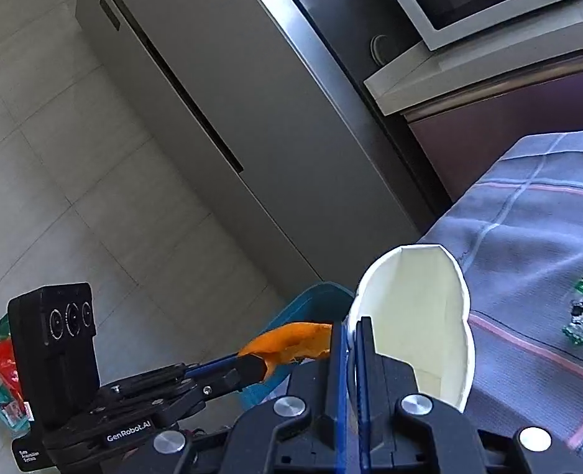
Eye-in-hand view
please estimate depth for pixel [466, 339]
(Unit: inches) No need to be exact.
5in.
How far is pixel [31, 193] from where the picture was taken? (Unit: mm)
1195mm.
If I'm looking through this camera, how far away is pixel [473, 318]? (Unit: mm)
238mm.
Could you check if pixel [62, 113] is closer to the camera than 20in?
No.
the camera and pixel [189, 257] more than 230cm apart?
No.
